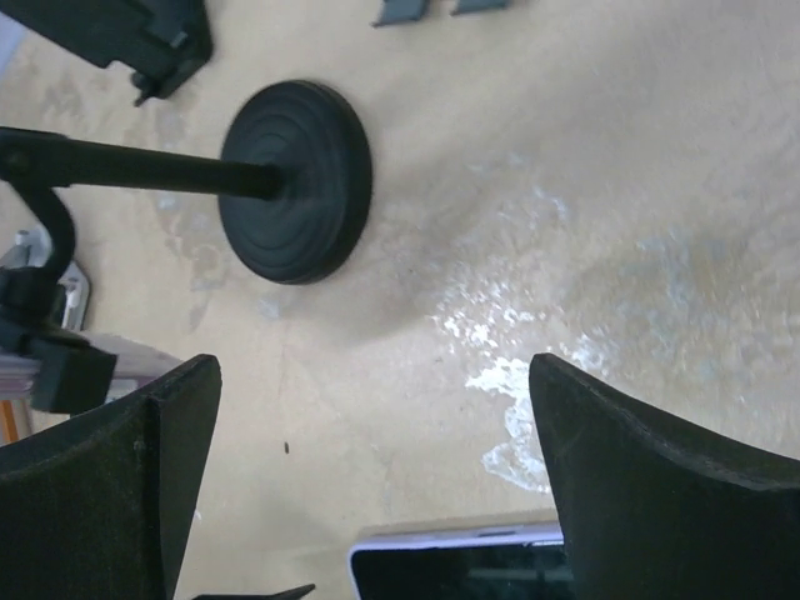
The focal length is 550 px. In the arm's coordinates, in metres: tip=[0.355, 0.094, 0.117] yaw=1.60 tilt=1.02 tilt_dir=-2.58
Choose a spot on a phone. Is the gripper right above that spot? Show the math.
Phone: at (493, 563)
Spot straight below the gripper: (536, 331)
Gap right in the picture ≈ -0.015 m
Gap up in the picture ≈ -0.106 m
Picture right, in the arm's axes = (cos(yaw), sin(yaw)) = (cos(1.60), sin(1.60)) = (-0.029, 1.000)
Picture up, in the arm's axes = (-sin(yaw), cos(yaw)) = (-1.000, -0.029)
Move = gap right × picture right + gap up × picture up = -0.015 × (-0.029, 1.000) + (-0.106) × (-1.000, -0.029) = (0.106, -0.012) m
Goal = tip + move = (0.355, 0.094) + (0.106, -0.012) = (0.461, 0.082) m
Length of the move = √(0.106² + (-0.012)²) = 0.107 m
Lined up (within 0.02 m)? 0.107 ≥ 0.02, so no
